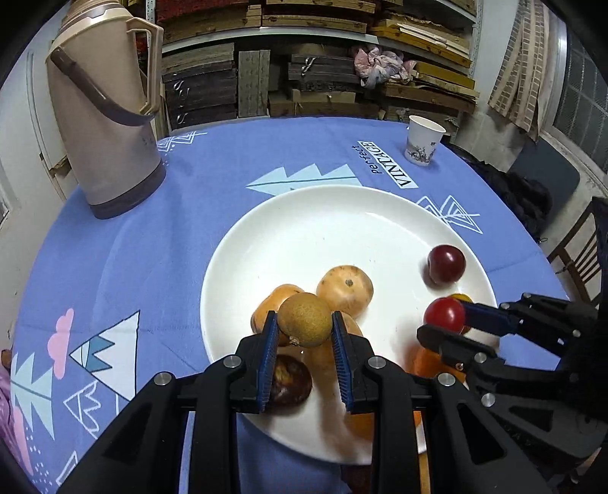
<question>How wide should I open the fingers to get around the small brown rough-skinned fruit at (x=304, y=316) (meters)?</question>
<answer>0.026 m</answer>
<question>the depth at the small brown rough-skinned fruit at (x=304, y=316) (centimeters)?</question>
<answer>10.8 cm</answer>
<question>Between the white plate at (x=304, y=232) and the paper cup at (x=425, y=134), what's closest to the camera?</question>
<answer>The white plate</answer>
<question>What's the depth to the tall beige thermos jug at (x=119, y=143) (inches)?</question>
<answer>8.3 in</answer>
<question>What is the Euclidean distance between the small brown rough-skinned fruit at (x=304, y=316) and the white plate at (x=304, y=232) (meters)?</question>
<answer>0.139 m</answer>
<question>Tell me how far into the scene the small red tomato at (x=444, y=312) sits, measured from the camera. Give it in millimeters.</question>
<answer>128 mm</answer>
